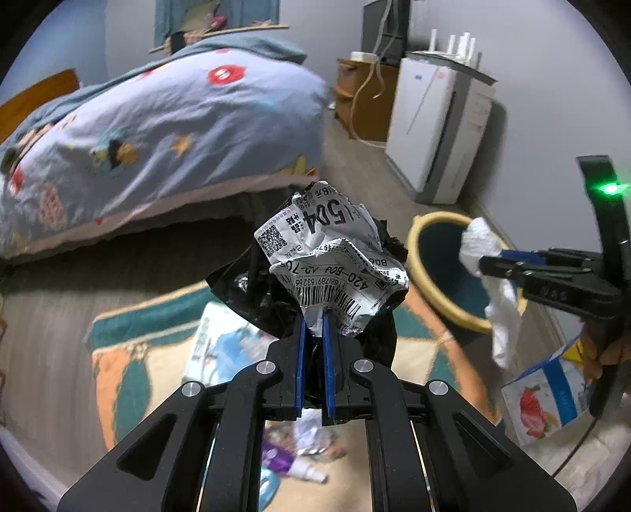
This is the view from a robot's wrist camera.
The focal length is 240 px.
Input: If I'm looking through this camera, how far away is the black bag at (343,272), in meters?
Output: 0.116 meters
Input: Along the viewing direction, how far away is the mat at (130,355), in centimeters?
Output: 25.0 centimeters
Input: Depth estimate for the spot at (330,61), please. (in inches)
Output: 82.5 inches
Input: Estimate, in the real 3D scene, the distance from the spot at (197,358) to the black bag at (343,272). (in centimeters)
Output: 23.5 centimeters
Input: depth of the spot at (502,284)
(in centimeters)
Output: 18.1 centimeters
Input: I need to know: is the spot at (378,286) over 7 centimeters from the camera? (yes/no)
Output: yes
